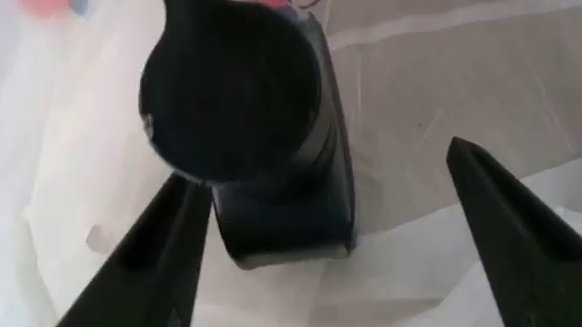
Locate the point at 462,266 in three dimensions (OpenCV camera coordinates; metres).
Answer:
(0.067, 0.040, 0.143)

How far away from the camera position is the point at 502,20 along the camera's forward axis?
0.586 ft

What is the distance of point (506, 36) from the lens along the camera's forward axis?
0.579 ft

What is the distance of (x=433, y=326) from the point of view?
0.14 m

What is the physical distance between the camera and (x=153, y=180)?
0.559 feet

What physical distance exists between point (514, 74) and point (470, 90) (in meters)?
0.02

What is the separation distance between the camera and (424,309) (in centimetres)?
14.0

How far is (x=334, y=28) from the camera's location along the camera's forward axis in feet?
0.65

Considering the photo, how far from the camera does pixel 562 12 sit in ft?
0.56

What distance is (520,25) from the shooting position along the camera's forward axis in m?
0.18

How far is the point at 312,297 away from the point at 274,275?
19 millimetres

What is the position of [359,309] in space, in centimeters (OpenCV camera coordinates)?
(2.8, 5.9, 15.1)

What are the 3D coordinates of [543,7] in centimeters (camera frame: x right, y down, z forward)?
(11.8, -7.3, 17.4)

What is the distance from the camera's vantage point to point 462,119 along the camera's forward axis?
0.17 meters
